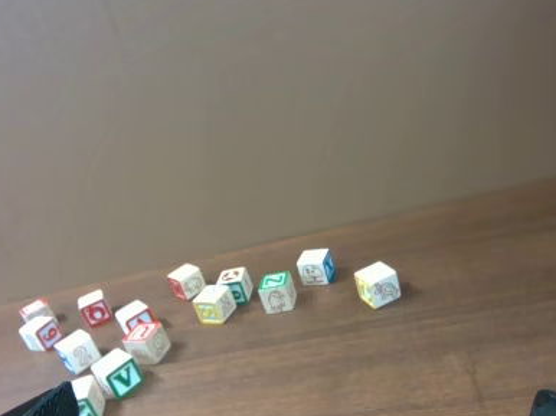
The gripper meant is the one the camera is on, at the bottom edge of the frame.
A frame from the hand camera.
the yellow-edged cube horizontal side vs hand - right
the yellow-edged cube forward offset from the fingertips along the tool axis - 0.308 m
